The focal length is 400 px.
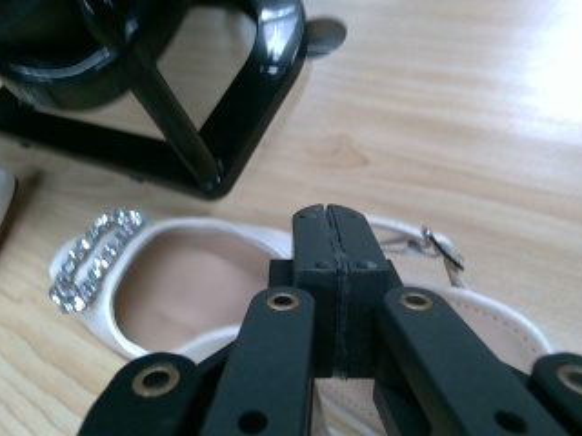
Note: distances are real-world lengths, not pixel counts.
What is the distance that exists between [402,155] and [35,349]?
0.235m

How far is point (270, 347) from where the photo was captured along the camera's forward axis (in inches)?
2.43

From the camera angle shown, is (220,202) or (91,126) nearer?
(220,202)

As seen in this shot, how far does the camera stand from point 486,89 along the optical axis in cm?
23.3

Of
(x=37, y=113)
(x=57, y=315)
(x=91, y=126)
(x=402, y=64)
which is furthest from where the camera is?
(x=37, y=113)

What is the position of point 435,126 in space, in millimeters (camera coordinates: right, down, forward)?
(84, -53, 229)

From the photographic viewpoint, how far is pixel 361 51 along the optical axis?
0.276 meters

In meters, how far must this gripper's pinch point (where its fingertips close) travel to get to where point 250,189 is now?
0.134

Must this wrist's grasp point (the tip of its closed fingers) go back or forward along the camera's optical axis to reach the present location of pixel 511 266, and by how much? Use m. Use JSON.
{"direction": "forward", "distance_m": 0.068}

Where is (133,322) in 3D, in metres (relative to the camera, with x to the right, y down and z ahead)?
(-0.080, 0.053, 0.200)

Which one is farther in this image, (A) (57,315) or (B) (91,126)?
(B) (91,126)

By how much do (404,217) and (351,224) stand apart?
0.364ft

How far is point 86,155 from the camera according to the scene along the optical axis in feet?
0.915

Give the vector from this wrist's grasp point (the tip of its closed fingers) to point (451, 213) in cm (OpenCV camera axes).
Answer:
(7.2, -1.1, 8.8)

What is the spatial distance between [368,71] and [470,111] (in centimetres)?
7.4

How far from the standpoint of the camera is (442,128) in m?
0.227

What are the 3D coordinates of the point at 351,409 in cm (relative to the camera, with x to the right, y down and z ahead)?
(2.5, 8.0, 16.3)

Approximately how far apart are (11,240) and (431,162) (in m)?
0.279

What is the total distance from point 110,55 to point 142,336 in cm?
13.3

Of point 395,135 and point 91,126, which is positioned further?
point 91,126

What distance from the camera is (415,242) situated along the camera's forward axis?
192 mm

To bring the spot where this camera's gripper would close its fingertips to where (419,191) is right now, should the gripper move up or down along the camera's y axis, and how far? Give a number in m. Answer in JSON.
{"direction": "up", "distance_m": 0.023}

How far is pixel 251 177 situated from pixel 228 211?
2.7cm

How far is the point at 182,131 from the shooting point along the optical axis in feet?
0.667

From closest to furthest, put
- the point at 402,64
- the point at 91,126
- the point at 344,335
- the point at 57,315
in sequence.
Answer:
the point at 344,335 < the point at 57,315 < the point at 402,64 < the point at 91,126

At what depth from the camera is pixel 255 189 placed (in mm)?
238

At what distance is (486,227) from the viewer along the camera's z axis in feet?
0.629
